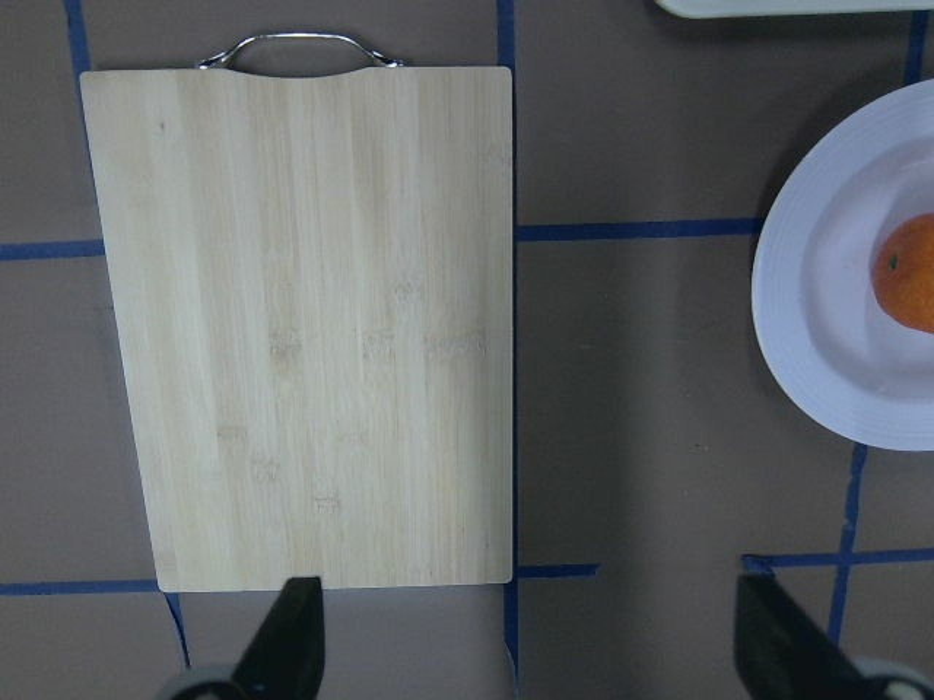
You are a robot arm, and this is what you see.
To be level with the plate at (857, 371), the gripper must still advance 27.2 centimeters.
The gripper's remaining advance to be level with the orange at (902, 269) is 25.7 centimeters.
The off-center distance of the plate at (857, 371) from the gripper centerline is 22.9 centimeters right.
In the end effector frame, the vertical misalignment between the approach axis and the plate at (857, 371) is 1.5 centimeters up.
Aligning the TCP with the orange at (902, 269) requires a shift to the right.
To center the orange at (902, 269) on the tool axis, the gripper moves 24.4 centimeters right and 7.9 centimeters up.
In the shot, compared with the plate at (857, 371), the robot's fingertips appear lower.
